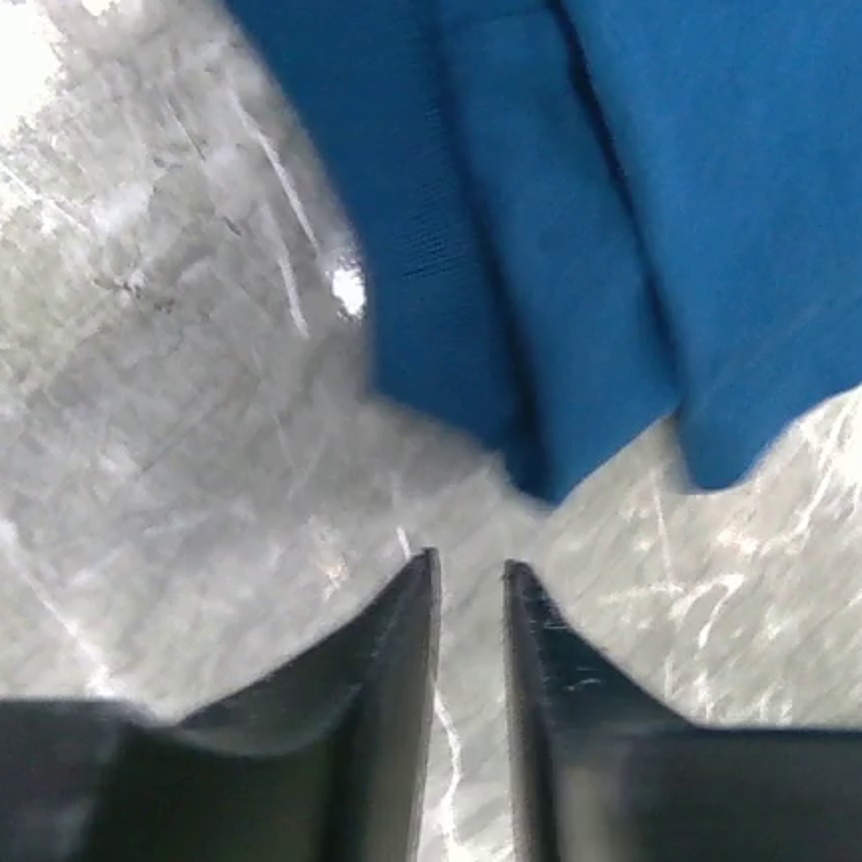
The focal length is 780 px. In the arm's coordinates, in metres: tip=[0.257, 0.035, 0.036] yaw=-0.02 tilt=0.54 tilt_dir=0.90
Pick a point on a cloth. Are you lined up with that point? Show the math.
Cloth: pixel (631, 210)
Spot straight below the gripper: (430, 506)
Offset right in the picture ~ 0.043 m
Offset up in the picture ~ 0.062 m
Picture right, in the arm's axes = (cos(yaw), sin(yaw)) = (cos(-0.02), sin(-0.02)) = (1.000, -0.020)
Picture up, in the arm's axes = (-sin(yaw), cos(yaw)) = (0.020, 1.000)
Move = offset right * picture right + offset up * picture up = 0.043 * (1.000, -0.020) + 0.062 * (0.020, 1.000) = (0.044, 0.061) m
New position = tip + move = (0.257, 0.035) + (0.044, 0.061) = (0.301, 0.096) m
Distance to move = sqrt(0.044**2 + 0.061**2) = 0.075 m
Lined up (within 0.02 m)? 0.075 >= 0.02, so no
